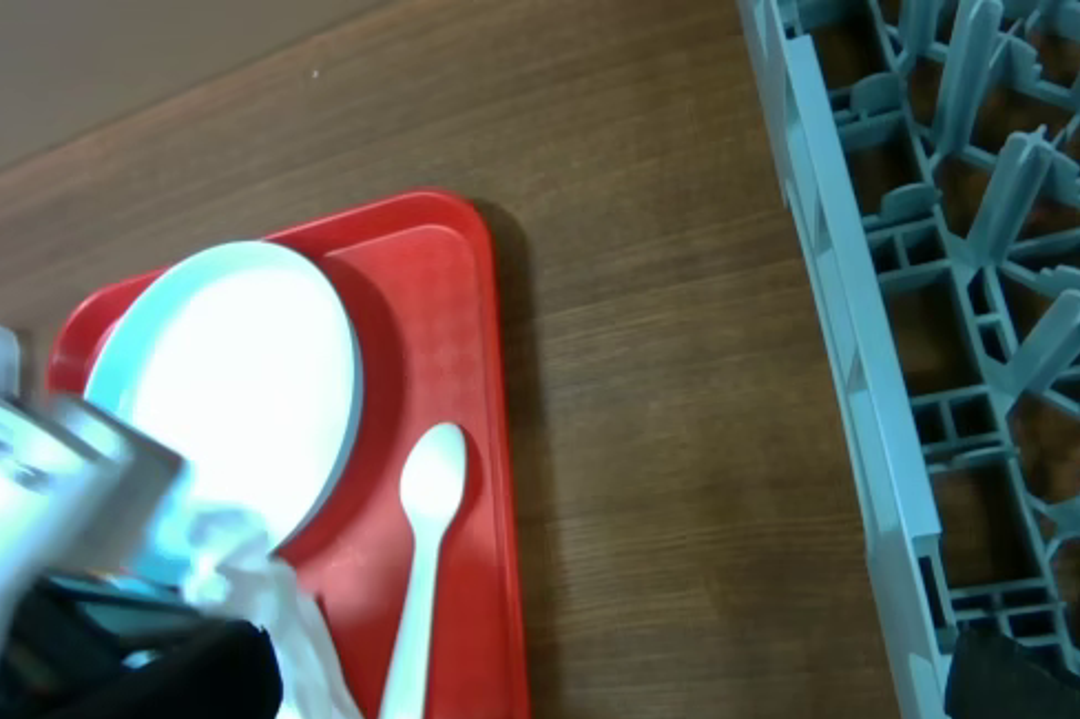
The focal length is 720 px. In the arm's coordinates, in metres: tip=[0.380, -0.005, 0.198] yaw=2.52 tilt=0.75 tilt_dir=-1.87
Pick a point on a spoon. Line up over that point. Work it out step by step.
Spoon: at (434, 467)
Going straight down, the gripper lands at: (753, 617)
Gap right in the picture ≈ -0.143 m
Gap up in the picture ≈ 0.065 m
Picture right, in the arm's axes = (cos(yaw), sin(yaw)) = (cos(2.52), sin(2.52)) = (-0.813, 0.582)
Picture up, in the arm's axes = (-sin(yaw), cos(yaw)) = (-0.582, -0.813)
Move = gap right × picture right + gap up × picture up = -0.143 × (-0.813, 0.582) + 0.065 × (-0.582, -0.813) = (0.078, -0.136) m
Target = tip + move = (0.380, -0.005) + (0.078, -0.136) = (0.458, -0.141) m
Length of the move = √(0.078² + (-0.136)²) = 0.157 m
Already lined up (within 0.02 m)? 0.157 ≥ 0.02, so no
